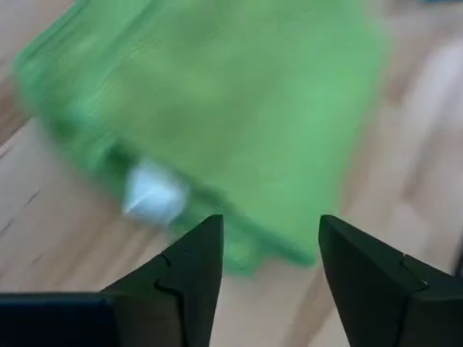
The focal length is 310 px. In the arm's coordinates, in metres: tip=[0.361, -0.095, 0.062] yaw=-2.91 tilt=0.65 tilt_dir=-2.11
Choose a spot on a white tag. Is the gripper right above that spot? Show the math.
White tag: pixel (151, 193)
Going straight down, the gripper lands at: (205, 222)
Error right in the image ≈ -0.030 m
Error up in the image ≈ 0.016 m
Image right, in the arm's axes = (cos(yaw), sin(yaw)) = (cos(-2.91), sin(-2.91)) = (-0.973, -0.230)
Image up, in the arm's axes = (-sin(yaw), cos(yaw)) = (0.230, -0.973)
Move = error right * image right + error up * image up = -0.030 * (-0.973, -0.230) + 0.016 * (0.230, -0.973) = (0.033, -0.009) m
Goal = tip + move = (0.361, -0.095) + (0.033, -0.009) = (0.394, -0.104) m
Length of the move = sqrt(0.033^2 + (-0.009)^2) = 0.034 m
Lined up (within 0.02 m)? 0.034 >= 0.02, so no
